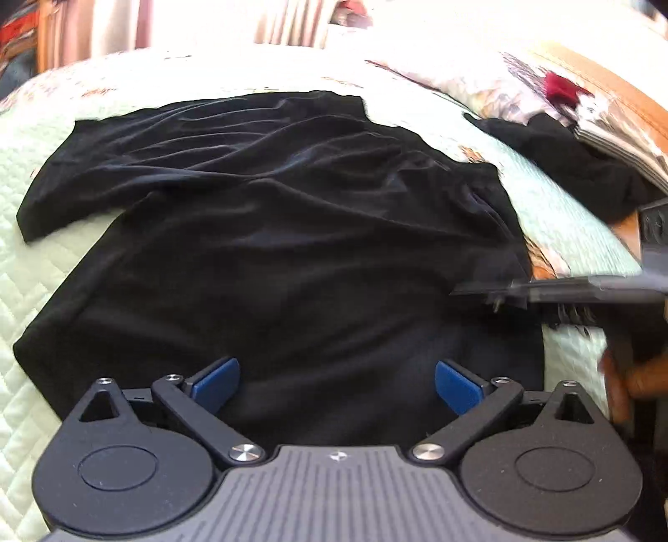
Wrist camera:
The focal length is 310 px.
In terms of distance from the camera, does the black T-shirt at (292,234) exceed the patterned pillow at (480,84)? No.
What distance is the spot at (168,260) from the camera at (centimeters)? It's roughly 16.5 cm from the lens.
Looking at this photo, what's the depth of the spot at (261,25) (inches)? Maybe 69.3 in.
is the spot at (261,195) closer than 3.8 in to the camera No.
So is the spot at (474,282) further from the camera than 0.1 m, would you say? Yes.
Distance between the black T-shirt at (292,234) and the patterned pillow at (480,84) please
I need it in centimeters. About 103.7 cm, straight-line.
